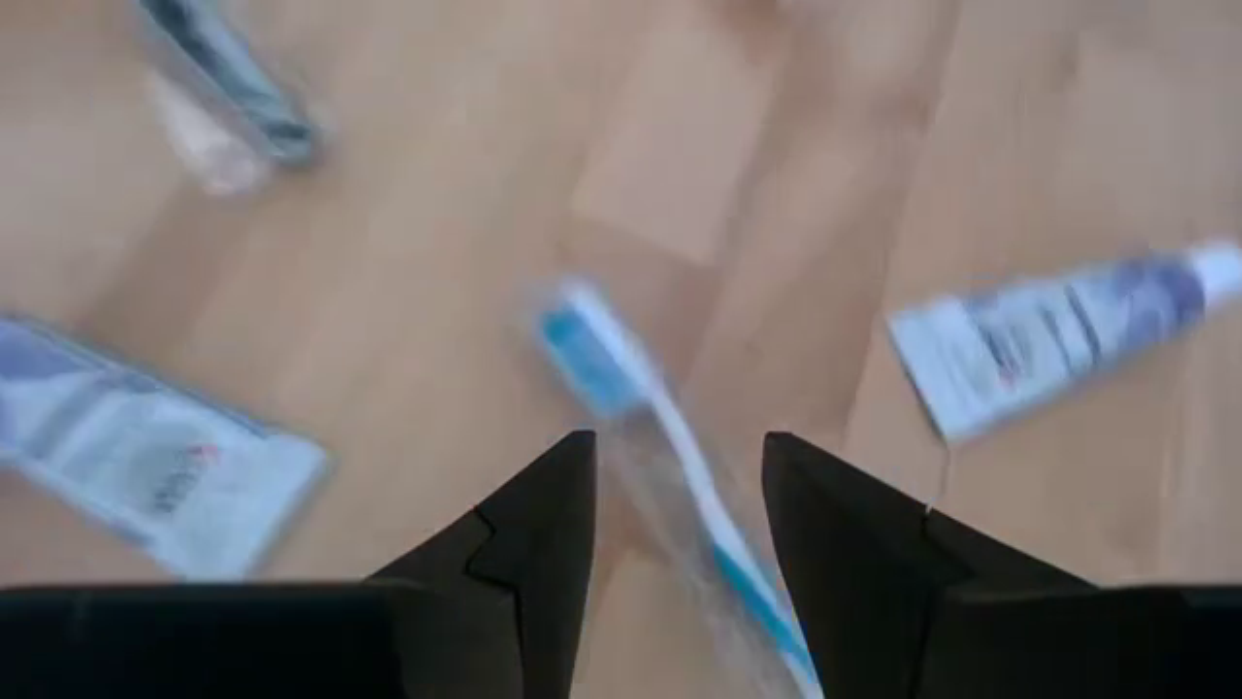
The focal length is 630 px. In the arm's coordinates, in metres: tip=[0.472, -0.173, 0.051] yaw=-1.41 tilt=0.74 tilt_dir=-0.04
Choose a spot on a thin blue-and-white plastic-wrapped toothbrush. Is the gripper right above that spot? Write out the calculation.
Thin blue-and-white plastic-wrapped toothbrush: pixel (660, 466)
Going straight down, the gripper lands at: (633, 504)
Error right in the image ~ 0.007 m
Error up in the image ~ 0.009 m
Image right, in the arm's axes = (cos(yaw), sin(yaw)) = (cos(-1.41), sin(-1.41)) = (0.160, -0.987)
Image up, in the arm's axes = (-sin(yaw), cos(yaw)) = (0.987, 0.160)
Move = error right * image right + error up * image up = 0.007 * (0.160, -0.987) + 0.009 * (0.987, 0.160) = (0.010, -0.005) m
New position = tip + move = (0.472, -0.173) + (0.010, -0.005) = (0.482, -0.178) m
Distance to move = sqrt(0.010**2 + (-0.005)**2) = 0.011 m
Lined up (within 0.02 m)? 0.011 < 0.02, so yes
